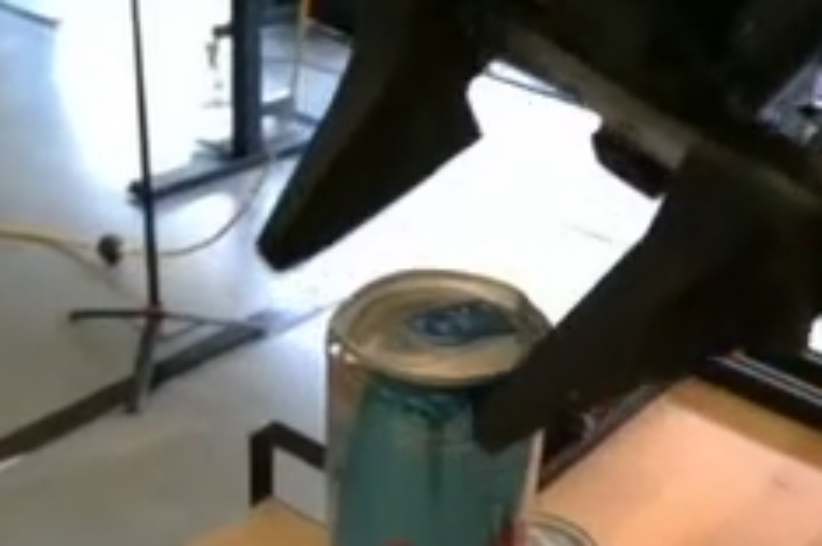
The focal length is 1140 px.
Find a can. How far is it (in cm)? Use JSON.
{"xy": [438, 327], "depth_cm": 26.7}
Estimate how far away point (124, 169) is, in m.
3.02
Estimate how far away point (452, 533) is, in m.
0.27
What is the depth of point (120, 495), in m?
1.95
